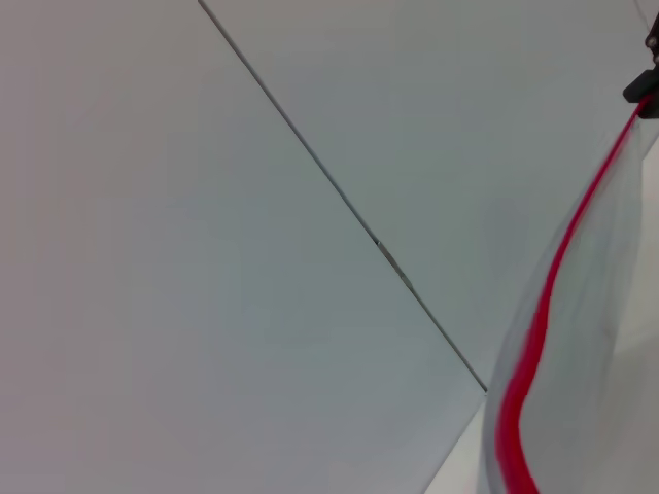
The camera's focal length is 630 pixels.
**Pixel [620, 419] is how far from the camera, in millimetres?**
Maybe 427 mm.

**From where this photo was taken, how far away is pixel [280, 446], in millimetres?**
About 413 mm.

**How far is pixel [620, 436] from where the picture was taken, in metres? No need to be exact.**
Approximately 0.42 m.

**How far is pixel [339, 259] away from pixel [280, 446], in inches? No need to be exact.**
5 in

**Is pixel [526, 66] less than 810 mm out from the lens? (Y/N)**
Y

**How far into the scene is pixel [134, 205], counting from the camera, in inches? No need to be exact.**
Its depth is about 14 in.

